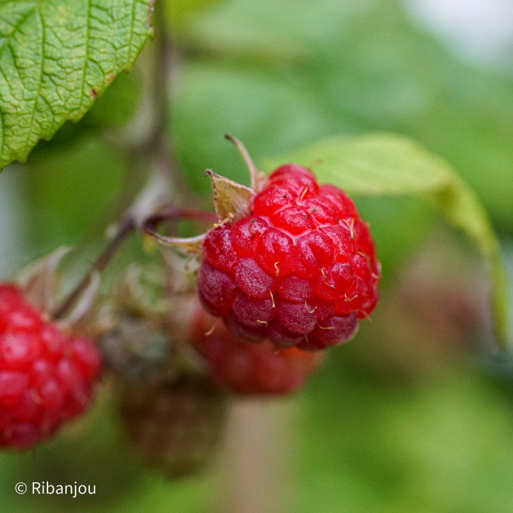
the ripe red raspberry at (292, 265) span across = 1.7 cm
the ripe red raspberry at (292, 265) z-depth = 9.0 cm
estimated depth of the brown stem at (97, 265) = 10.9 cm
